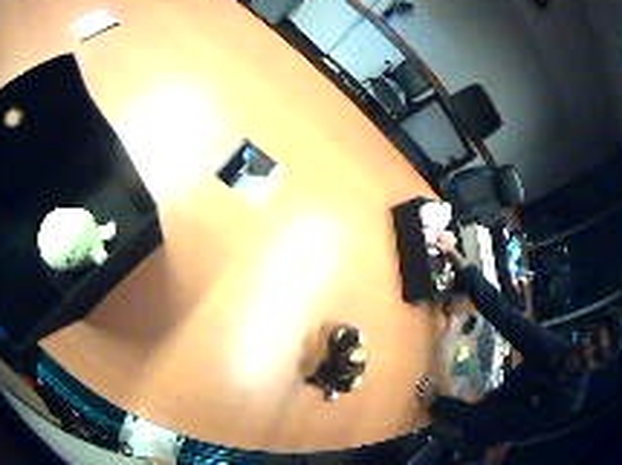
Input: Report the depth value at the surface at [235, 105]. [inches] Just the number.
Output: 22.5
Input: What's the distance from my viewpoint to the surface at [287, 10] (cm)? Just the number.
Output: 157.5
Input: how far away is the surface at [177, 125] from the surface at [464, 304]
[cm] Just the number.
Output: 137.1
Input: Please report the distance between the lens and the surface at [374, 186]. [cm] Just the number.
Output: 86.3
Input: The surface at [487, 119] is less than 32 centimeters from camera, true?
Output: no
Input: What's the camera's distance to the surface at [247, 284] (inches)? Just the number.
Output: 20.4
